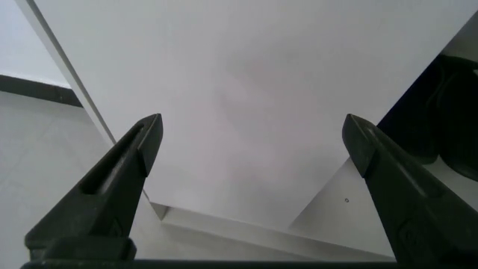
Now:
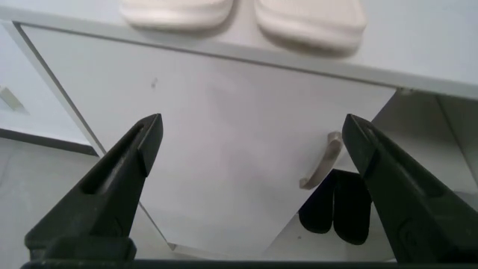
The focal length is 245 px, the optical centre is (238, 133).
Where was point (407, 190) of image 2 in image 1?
on the gripper
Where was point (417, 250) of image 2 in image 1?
on the gripper
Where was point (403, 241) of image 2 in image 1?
on the gripper
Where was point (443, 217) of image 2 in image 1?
on the gripper
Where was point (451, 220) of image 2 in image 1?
on the gripper
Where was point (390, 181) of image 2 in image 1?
on the gripper
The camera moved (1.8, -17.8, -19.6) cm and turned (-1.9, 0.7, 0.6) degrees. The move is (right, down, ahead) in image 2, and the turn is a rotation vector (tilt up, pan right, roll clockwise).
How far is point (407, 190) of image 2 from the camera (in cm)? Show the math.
Match in image 1: it moves with the camera, so can't triangulate
Depth: about 7.9 cm
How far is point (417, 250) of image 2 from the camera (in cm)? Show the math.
Match in image 1: it moves with the camera, so can't triangulate
Depth: about 7.4 cm
